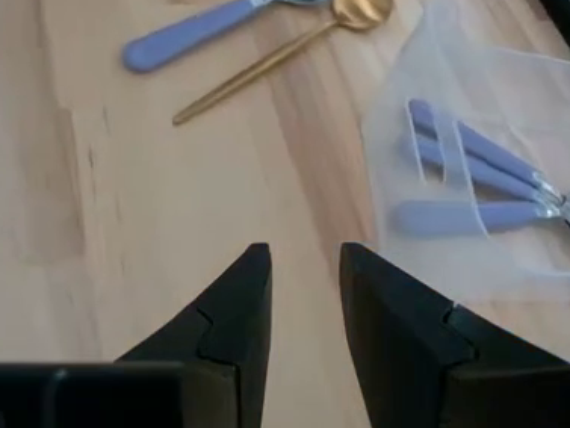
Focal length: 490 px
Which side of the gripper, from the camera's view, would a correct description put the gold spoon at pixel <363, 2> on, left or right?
Right.
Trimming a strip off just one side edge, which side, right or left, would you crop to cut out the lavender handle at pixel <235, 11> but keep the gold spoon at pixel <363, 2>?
Left.
